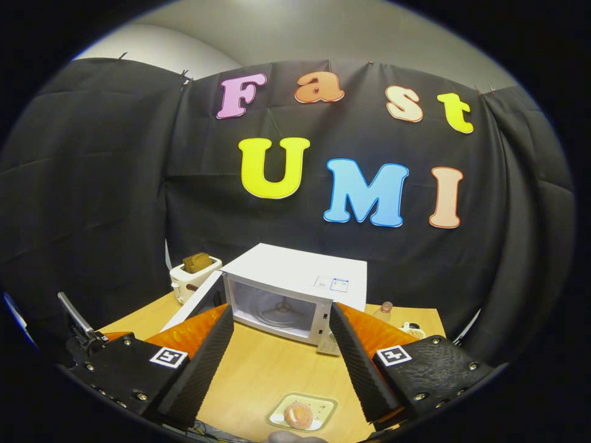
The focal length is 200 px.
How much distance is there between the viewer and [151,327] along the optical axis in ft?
1.457

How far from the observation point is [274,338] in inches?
20.72

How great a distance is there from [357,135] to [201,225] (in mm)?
885

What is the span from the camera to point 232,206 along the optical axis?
915 millimetres

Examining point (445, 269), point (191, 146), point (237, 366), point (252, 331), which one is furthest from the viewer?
point (191, 146)

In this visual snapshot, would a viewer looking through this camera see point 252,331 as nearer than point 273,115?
Yes

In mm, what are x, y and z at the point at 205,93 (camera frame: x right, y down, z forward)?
(-483, -821, 797)

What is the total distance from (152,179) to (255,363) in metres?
1.038

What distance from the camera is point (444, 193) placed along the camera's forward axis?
67.6 cm

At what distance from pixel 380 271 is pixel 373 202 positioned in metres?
0.349

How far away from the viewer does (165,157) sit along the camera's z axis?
2.769 ft

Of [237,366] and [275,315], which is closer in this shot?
[237,366]

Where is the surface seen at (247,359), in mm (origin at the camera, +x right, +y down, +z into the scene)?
(-128, 450, 426)

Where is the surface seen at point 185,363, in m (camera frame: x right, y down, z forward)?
(-0.048, 0.073, 0.056)

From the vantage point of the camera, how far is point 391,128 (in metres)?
0.697

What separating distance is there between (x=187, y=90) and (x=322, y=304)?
133.2 cm

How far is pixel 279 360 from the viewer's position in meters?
0.438

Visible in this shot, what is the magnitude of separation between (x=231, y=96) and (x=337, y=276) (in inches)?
42.14

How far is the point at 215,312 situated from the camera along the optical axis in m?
0.122

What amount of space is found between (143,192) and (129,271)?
21.40 inches

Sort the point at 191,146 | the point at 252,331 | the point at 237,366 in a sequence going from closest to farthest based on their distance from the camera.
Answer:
1. the point at 237,366
2. the point at 252,331
3. the point at 191,146

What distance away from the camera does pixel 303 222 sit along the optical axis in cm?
87.1

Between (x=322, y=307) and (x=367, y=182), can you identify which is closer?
(x=322, y=307)
